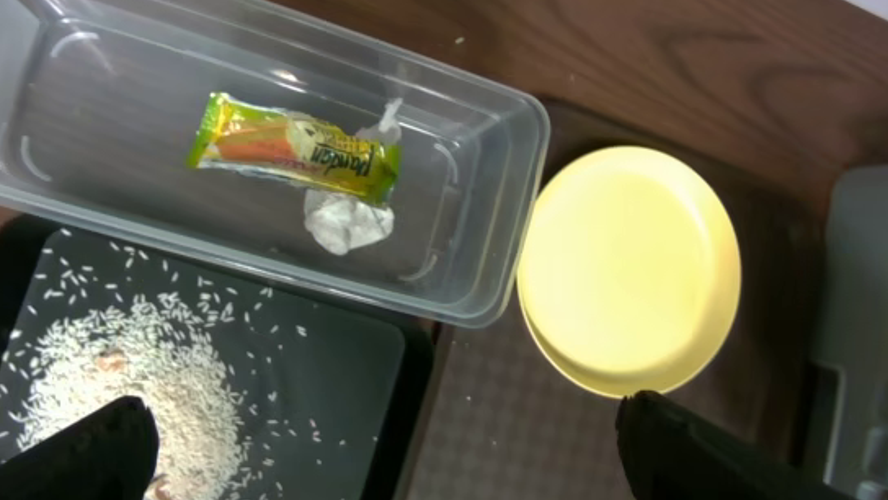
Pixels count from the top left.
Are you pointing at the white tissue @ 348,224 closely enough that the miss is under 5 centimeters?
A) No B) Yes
A
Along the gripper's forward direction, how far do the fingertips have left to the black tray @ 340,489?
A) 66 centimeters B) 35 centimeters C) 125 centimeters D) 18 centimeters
D
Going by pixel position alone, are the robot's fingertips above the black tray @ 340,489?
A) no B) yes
B
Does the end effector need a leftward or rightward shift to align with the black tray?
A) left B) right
A
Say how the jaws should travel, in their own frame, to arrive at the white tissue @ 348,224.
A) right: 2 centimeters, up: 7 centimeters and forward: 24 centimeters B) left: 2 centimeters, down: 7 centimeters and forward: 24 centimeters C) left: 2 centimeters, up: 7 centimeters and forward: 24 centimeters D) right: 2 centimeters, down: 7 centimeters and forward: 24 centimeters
B
